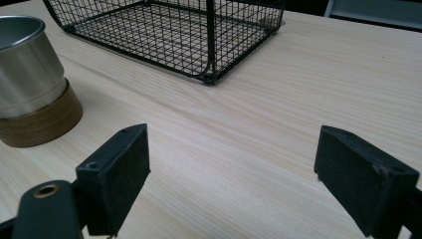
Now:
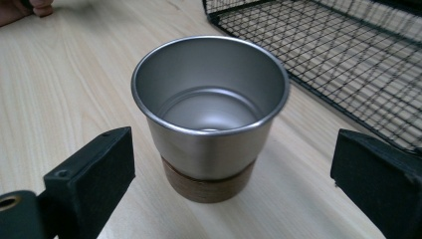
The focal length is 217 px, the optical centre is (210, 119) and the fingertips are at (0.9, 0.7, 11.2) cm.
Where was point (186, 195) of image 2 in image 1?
[14, 143]
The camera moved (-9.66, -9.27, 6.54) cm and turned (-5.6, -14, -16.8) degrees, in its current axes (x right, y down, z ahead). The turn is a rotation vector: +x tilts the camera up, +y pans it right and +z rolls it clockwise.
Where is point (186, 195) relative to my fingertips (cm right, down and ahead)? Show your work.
Same point in image 1: (14, 143)
Lens distortion: small
With the camera's turn undone = (14, 143) rotated by (5.6, 14, 16.8) degrees = (97, 78)
Shift in y = 78 - 195 = -117 px
Pixels from centre = 78 - 119 = -41 px
Depth = (focal length * move down - pixels from centre * move ahead) / shift = (217 * (-9.27) - (-41) * 6.54) / (-117) = (-2011.59 - (-268.14)) / (-117) = -1743.45 / (-117) = 14.9 cm
Right of the camera = (x - centre x) * depth / focal length = (186 - 210) * 14.9 / 217 = -1.6 cm
Down from the camera = (y - centre y) * depth / focal length = (195 - 119) * 14.9 / 217 = 5.2 cm
Offset = (right, down, depth) - fingertips = (-1.6, 5.2, 14.9) - (0.9, 0.7, 11.2) = (-2.5, 4.5, 3.7) cm
Between the fingers? no
